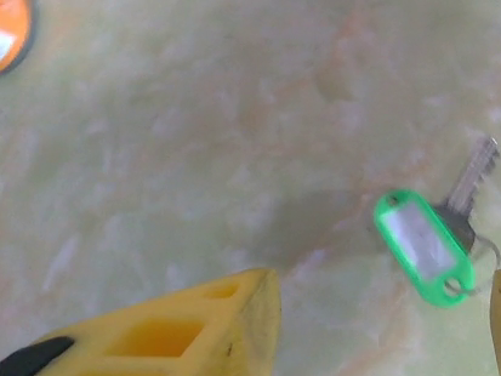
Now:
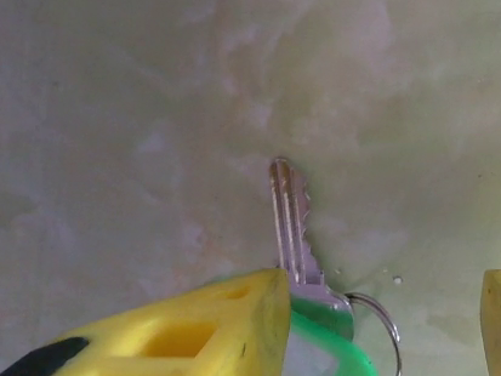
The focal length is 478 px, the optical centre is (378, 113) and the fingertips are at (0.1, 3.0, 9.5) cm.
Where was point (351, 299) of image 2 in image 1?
[477, 237]
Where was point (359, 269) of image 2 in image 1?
[490, 224]
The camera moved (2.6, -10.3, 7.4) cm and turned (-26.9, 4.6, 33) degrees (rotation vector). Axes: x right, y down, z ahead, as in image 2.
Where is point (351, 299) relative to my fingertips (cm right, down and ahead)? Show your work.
In image 1: (477, 237)
Lens distortion: small
Without the rotation = (477, 237) rotated by (26.9, -4.6, -33) degrees = (427, -43)
Shift in y = -43 - 299 = -342 px
Pixels from centre = -43 - 113 = -156 px
Depth = (focal length * move down - pixels from centre * move ahead) / shift = (478 * (-10.3) - (-156) * 7.4) / (-342) = (-4923.4 - (-1154.4)) / (-342) = -3769 / (-342) = 11.0 cm
Right of the camera = (x - centre x) * depth / focal length = (351 - 378) * 11.0 / 478 = -0.6 cm
Down from the camera = (y - centre y) * depth / focal length = (299 - 113) * 11.0 / 478 = 4.3 cm
From the fingertips = (right, down, depth) - fingertips = (-0.6, 4.3, 11.0) - (0.1, 3.0, 9.5) = (-0.7, 1.3, 1.5) cm
Would closing now pinch that exact spot? no
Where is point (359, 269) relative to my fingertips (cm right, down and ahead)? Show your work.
In image 1: (490, 224)
Lens distortion: small
Without the rotation = (490, 224) rotated by (26.9, -4.6, -33) degrees = (432, -62)
Shift in y = -62 - 269 = -331 px
Pixels from centre = -62 - 113 = -175 px
Depth = (focal length * move down - pixels from centre * move ahead) / shift = (478 * (-10.3) - (-175) * 7.4) / (-331) = (-4923.4 - (-1295)) / (-331) = -3628.4 / (-331) = 11.0 cm
Right of the camera = (x - centre x) * depth / focal length = (359 - 378) * 11.0 / 478 = -0.4 cm
Down from the camera = (y - centre y) * depth / focal length = (269 - 113) * 11.0 / 478 = 3.6 cm
From the fingertips = (right, down, depth) - fingertips = (-0.4, 3.6, 11.0) - (0.1, 3.0, 9.5) = (-0.5, 0.6, 1.5) cm
Would closing now pinch that exact spot? maybe
